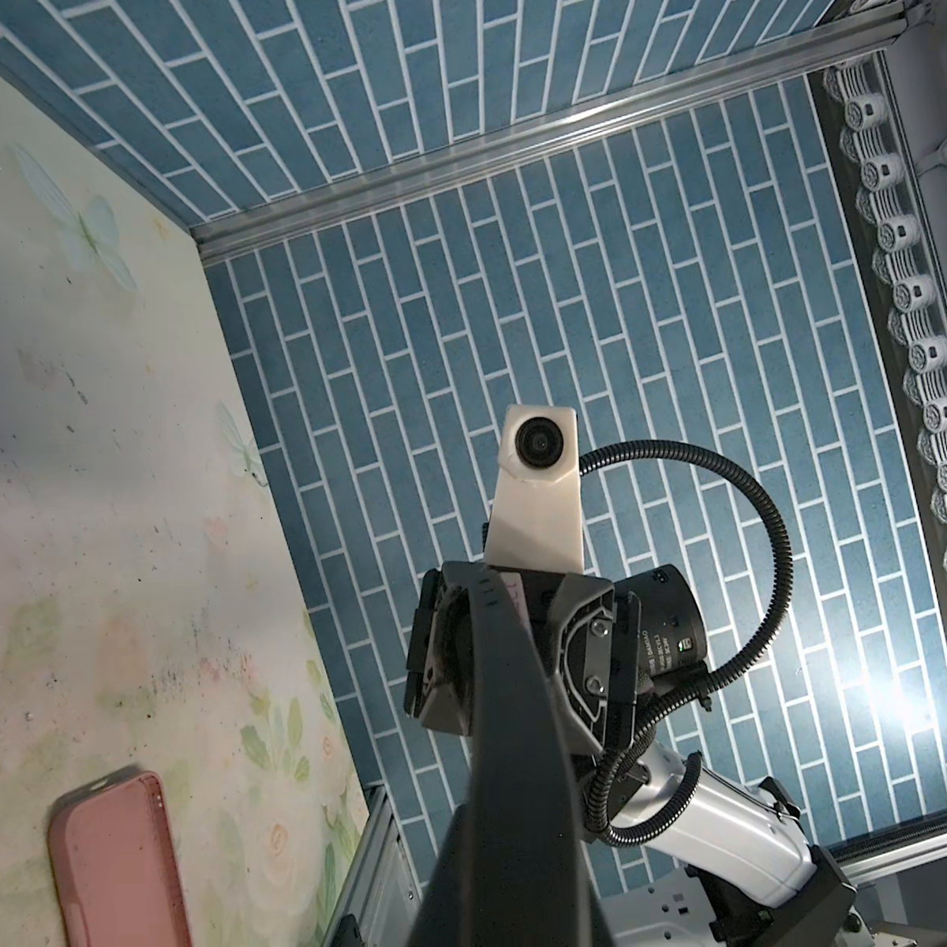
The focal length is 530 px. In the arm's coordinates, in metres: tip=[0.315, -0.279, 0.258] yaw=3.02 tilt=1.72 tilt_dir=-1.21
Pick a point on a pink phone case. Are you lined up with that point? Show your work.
Pink phone case: pixel (118, 861)
Where the gripper would land if lowered vertically: left of the picture
Offset right in the picture ≈ 0.050 m
Offset up in the picture ≈ 0.215 m
Picture right, in the arm's axes = (cos(yaw), sin(yaw)) = (cos(3.02), sin(3.02)) = (-0.993, 0.121)
Picture up, in the arm's axes = (-sin(yaw), cos(yaw)) = (-0.121, -0.993)
Move = offset right · picture right + offset up · picture up = 0.050 · (-0.993, 0.121) + 0.215 · (-0.121, -0.993) = (-0.076, -0.207) m
Target = tip + move = (0.315, -0.279) + (-0.076, -0.207) = (0.239, -0.486) m
Length of the move = √((-0.076)² + (-0.207)²) = 0.221 m
Lined up (within 0.02 m)? 0.221 ≥ 0.02, so no
